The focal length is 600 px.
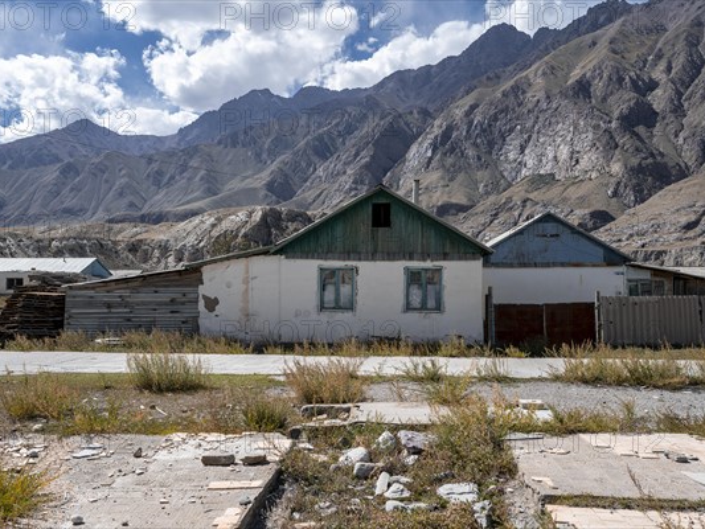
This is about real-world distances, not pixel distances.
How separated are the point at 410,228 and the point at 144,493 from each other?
1656cm

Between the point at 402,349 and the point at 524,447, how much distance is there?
10.8 metres

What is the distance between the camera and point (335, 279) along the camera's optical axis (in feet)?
70.2

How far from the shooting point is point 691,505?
17.7ft

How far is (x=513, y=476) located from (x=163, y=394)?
22.1 ft

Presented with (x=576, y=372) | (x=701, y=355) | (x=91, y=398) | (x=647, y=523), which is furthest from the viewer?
(x=701, y=355)

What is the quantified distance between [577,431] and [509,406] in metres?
0.94

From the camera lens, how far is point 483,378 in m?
12.9

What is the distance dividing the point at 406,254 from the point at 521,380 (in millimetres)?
9075

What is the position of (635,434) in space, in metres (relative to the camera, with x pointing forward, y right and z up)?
(7.94, 3.76, -2.26)

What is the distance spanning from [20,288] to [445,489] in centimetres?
2206

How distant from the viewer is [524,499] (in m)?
5.88

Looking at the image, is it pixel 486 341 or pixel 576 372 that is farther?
pixel 486 341

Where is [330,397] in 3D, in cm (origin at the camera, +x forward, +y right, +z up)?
(983, -37, -219)

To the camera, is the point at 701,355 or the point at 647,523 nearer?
the point at 647,523

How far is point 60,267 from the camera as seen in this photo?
62113 mm

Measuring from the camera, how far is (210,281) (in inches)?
850

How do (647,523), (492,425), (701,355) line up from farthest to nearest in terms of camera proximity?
(701,355) → (492,425) → (647,523)

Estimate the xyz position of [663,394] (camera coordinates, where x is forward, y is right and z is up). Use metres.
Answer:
(11.24, 5.84, -2.45)

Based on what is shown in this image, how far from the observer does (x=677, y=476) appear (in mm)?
6132

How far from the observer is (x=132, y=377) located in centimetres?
1152

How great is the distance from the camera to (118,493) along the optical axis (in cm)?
581

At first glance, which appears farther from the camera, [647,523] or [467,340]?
[467,340]
